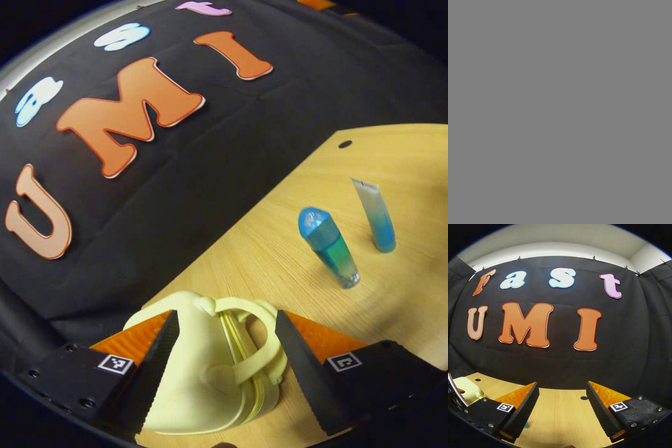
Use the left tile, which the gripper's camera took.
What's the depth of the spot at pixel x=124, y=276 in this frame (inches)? 26 in.
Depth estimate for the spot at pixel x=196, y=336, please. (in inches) 8 in.
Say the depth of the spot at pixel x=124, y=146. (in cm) 49 cm.
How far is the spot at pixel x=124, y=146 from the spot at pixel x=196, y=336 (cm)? 57 cm.
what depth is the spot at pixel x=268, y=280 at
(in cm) 38 cm.
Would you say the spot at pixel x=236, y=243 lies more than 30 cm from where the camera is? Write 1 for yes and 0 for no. 1
